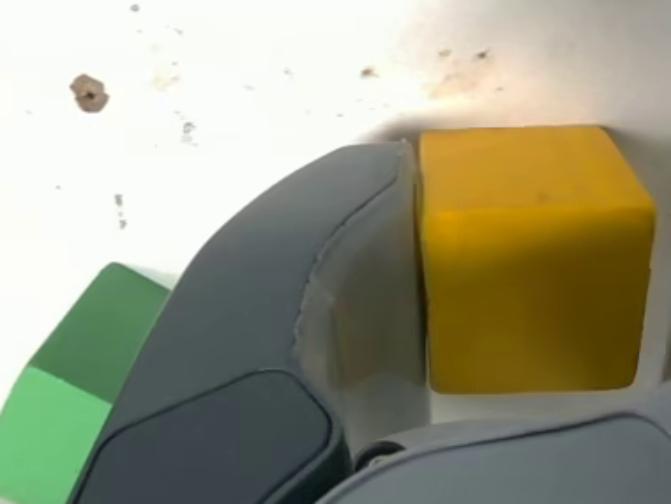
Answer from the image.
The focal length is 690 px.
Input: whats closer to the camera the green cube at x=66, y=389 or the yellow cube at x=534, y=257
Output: The yellow cube
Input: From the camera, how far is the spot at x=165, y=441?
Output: Approx. 7.3cm
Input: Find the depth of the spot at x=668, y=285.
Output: Approx. 16.1cm
